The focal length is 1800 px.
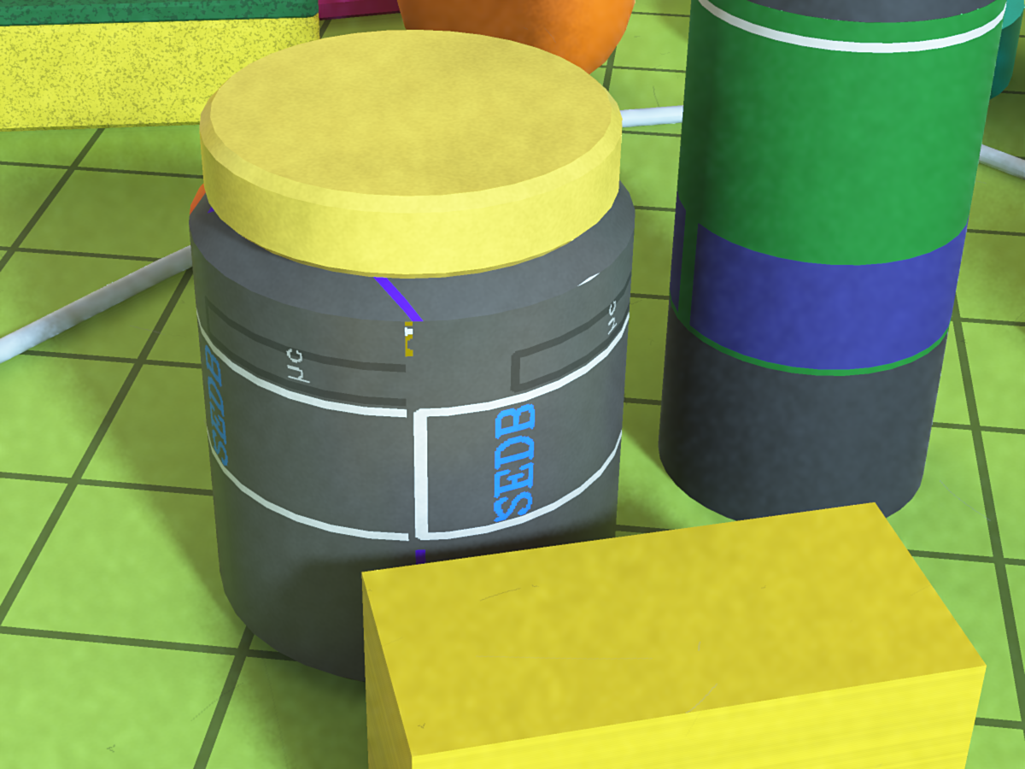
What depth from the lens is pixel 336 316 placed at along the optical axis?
292 millimetres

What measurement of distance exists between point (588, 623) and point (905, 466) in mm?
123

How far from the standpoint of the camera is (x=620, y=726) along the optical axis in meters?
0.269

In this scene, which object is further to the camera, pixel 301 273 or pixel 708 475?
pixel 708 475

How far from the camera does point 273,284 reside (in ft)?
0.975

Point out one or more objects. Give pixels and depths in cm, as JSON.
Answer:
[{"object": "jar", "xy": [405, 318], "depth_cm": 29.1}]

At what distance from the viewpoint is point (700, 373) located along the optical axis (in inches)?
14.85

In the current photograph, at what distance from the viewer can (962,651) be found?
0.284 metres

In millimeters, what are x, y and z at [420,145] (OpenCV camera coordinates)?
(-15, -40, 300)

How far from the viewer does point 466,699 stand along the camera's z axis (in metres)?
0.273

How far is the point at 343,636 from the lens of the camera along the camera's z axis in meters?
0.330

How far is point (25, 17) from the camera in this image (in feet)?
1.722

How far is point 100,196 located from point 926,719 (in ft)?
1.015

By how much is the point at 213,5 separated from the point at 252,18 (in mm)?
12

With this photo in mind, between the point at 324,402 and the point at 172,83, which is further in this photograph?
the point at 172,83

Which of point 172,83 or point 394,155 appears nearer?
point 394,155

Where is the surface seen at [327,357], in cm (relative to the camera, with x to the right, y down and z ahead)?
(-3.1, -0.4, 29.7)

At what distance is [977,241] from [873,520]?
20.6 centimetres
